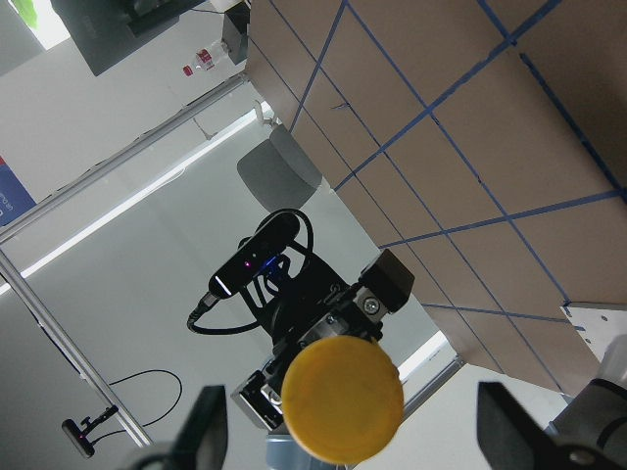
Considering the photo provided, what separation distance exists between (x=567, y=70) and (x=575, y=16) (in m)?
0.068

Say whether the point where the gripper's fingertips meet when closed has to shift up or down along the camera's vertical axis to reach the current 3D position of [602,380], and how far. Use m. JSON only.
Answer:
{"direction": "down", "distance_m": 0.169}

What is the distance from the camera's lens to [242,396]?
0.848 feet

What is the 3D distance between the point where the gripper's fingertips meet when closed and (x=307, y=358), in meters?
0.020

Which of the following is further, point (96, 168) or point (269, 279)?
point (96, 168)

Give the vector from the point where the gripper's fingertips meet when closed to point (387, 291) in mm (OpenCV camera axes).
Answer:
(29, -25, 101)

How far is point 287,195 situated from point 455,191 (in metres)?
1.601

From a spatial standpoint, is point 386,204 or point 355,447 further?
point 386,204

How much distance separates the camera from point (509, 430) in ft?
0.399

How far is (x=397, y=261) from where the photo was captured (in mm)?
280

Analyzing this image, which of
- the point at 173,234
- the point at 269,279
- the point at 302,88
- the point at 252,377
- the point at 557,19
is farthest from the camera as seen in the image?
the point at 173,234

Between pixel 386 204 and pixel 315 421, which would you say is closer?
pixel 315 421

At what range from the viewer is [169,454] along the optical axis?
11.3cm

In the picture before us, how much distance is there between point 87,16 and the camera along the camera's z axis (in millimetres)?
1133

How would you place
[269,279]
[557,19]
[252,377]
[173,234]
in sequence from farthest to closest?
[173,234] > [557,19] > [269,279] > [252,377]

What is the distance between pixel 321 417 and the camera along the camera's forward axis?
0.511ft

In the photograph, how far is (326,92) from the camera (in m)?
1.086

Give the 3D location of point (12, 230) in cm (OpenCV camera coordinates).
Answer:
(-93.4, -1.4, 139.8)

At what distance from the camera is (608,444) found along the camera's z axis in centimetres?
60.0

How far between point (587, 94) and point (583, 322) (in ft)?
1.492

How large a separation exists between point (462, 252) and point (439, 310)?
1.420 feet

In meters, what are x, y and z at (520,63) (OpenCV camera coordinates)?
(0.261, -0.219, 0.579)

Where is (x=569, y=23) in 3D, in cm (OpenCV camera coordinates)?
(27.6, -23.1, 49.2)

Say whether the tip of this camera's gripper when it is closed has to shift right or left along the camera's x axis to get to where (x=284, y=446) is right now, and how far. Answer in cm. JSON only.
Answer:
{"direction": "left", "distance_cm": 4.1}

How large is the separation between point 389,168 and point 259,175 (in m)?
1.457

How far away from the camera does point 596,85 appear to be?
51.3 centimetres

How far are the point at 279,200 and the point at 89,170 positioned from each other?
115.9 cm
